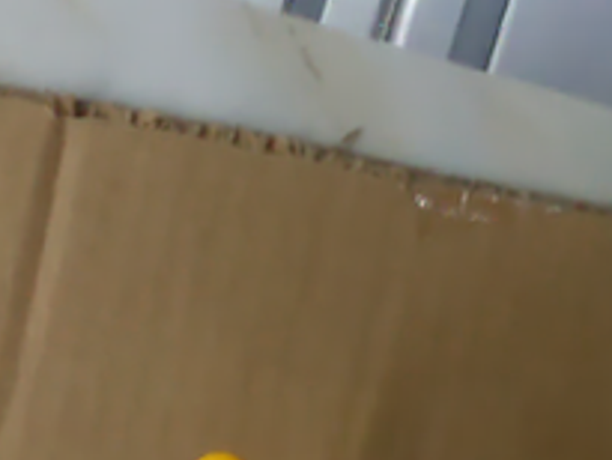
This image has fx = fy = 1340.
The camera sees the surface at <464, 312> at a depth of 30.1 centimetres.
The camera sees the surface at <171, 446> at a depth of 30.2 centimetres.
The camera sees the surface at <547, 291> at a depth of 30.1 centimetres.
